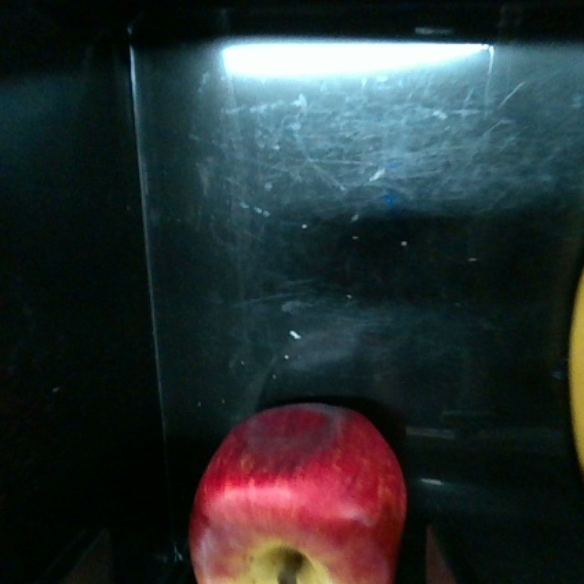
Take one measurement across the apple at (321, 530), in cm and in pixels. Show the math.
Actual size ≈ 6.0 cm
Edges: (192, 507), (398, 545)
Size in the image = √((398 − 192)² + (545 − 507)²) = 209 px
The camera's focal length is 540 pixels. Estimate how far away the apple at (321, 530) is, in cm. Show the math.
Depth = focal length × actual size / size in the image = 540 × 6.0 / 209 = 15.5 cm
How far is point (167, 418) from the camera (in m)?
0.21
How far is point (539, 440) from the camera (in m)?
0.19
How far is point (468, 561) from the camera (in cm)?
12.7
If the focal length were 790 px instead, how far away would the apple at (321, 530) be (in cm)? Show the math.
Depth = focal length × actual size / size in the image = 790 × 6.0 / 209 = 22.7 cm
